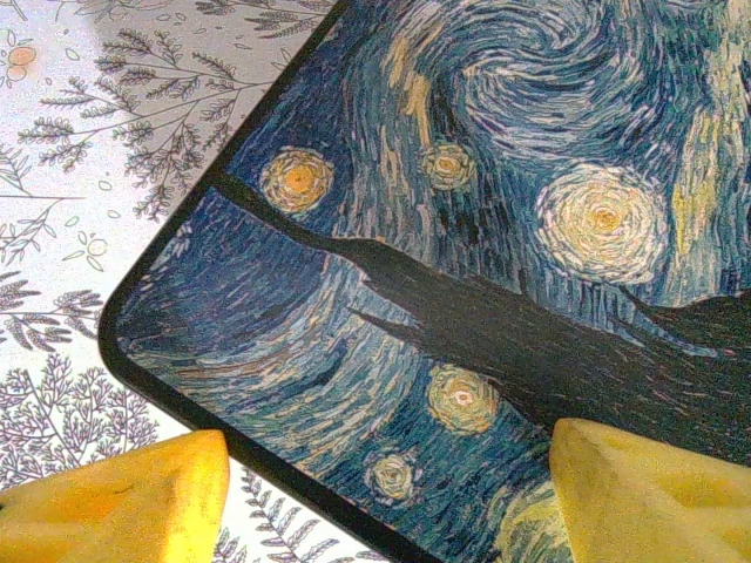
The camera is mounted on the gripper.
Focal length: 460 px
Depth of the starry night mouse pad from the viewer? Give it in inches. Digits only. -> 4
